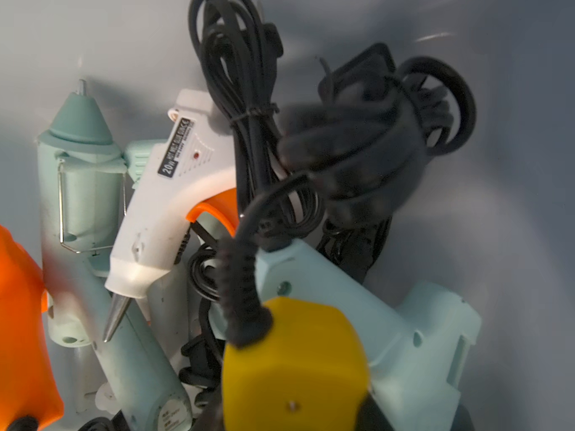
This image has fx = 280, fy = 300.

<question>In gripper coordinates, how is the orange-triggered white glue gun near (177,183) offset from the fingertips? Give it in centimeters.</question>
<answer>Left by 5.2 cm; up by 5.4 cm; forward by 6.0 cm</answer>
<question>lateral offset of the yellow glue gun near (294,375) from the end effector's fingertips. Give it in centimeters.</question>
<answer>Left by 0.2 cm</answer>
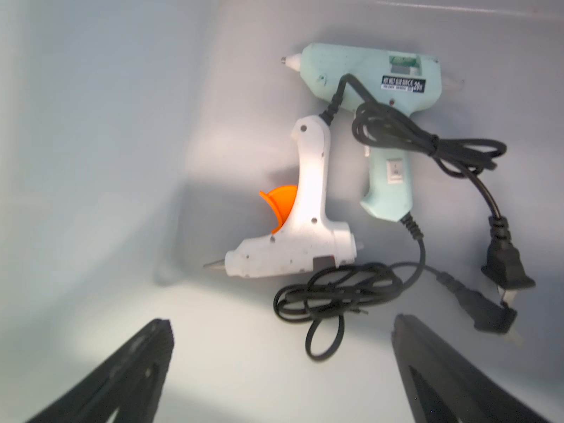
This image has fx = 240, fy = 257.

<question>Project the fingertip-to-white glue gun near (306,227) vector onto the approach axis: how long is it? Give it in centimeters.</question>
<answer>Roughly 9.1 cm</answer>
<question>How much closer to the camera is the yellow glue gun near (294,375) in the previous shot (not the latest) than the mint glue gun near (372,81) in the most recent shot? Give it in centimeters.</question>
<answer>9.5 cm</answer>
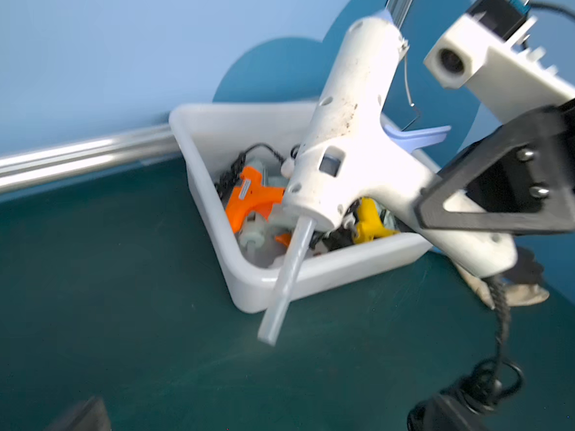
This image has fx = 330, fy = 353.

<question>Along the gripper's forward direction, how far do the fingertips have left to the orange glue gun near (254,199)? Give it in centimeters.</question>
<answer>Roughly 33.9 cm</answer>
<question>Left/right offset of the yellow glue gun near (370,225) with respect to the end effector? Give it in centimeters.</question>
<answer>Right by 14.4 cm</answer>
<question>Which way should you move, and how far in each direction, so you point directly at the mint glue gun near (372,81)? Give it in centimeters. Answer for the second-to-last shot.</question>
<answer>Right by 5.8 cm; up by 8.5 cm</answer>
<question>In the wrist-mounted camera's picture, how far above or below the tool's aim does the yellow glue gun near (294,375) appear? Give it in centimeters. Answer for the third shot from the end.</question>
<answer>Up by 3.4 cm</answer>
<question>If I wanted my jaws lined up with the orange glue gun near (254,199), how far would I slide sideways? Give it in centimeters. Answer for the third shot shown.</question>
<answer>Left by 2.2 cm</answer>
